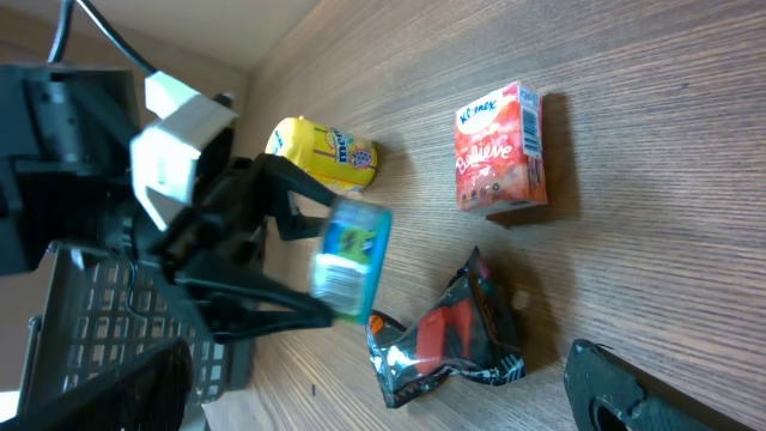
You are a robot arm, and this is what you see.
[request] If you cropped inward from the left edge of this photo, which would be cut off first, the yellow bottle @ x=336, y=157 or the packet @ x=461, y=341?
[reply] the yellow bottle
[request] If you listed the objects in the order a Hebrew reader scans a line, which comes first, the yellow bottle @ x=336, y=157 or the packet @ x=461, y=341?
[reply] the packet
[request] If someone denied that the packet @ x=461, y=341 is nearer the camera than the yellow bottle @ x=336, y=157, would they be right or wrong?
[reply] wrong
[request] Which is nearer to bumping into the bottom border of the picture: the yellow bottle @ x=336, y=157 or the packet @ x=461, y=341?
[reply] the packet
